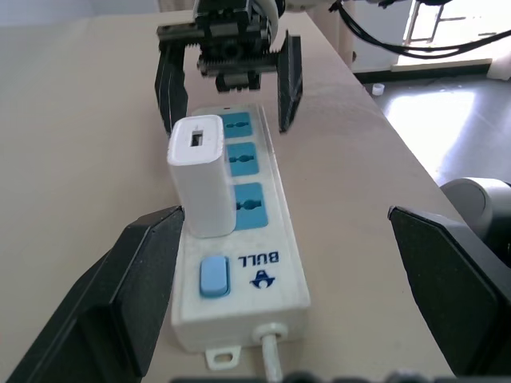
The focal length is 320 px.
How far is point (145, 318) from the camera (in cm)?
7.1
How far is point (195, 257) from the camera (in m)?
0.148
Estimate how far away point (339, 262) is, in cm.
18.0
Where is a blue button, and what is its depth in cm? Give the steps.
Location: (214, 276)
Edge pixels: (214, 255), (214, 298)
Apparent size = 298 - 255 = 43 px
Real size: about 1.9 cm
Depth = focal length * real size / apparent size = 320 * 1.9 / 43 = 14.1 cm
